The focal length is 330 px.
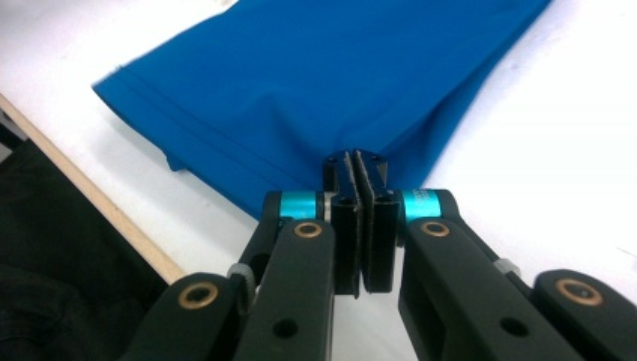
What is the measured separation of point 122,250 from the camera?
0.964 feet

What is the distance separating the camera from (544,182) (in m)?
0.131

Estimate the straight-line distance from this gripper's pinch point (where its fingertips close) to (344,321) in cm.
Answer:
4.6

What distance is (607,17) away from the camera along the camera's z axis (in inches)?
6.48

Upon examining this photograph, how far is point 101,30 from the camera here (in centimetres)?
24.7

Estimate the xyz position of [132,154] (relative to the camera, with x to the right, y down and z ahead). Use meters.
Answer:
(-0.102, -0.014, 0.179)

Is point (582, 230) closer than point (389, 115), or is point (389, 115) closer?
point (582, 230)

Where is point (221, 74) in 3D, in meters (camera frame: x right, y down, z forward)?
(-0.059, -0.064, 0.198)

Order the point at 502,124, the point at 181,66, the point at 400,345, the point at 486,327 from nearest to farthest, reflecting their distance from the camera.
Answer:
the point at 486,327 < the point at 400,345 < the point at 502,124 < the point at 181,66

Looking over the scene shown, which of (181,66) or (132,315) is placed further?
(132,315)

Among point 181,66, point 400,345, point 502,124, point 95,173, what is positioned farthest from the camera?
point 181,66

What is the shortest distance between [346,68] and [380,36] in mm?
30

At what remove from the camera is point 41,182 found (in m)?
0.316

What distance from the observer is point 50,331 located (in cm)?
24.4

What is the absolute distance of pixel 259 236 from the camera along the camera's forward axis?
0.081 m

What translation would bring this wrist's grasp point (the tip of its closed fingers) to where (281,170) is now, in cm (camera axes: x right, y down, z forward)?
(-2.5, -1.1, 3.7)

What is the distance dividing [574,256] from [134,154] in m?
0.207

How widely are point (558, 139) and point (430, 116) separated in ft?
0.175

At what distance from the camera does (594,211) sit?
0.122m

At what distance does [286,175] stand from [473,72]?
105 millimetres

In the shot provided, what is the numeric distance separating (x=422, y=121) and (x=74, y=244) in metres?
0.311

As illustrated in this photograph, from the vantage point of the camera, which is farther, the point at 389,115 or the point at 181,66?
the point at 181,66

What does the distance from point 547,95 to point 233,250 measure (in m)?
0.158

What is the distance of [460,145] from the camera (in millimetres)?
146

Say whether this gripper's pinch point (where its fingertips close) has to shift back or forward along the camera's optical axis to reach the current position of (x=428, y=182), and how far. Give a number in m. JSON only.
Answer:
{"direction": "forward", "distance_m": 0.021}

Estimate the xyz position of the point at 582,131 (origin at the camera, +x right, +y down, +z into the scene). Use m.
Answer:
(0.113, -0.021, 0.138)

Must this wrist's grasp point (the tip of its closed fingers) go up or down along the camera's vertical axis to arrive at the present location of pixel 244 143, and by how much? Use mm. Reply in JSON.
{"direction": "up", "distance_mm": 25}
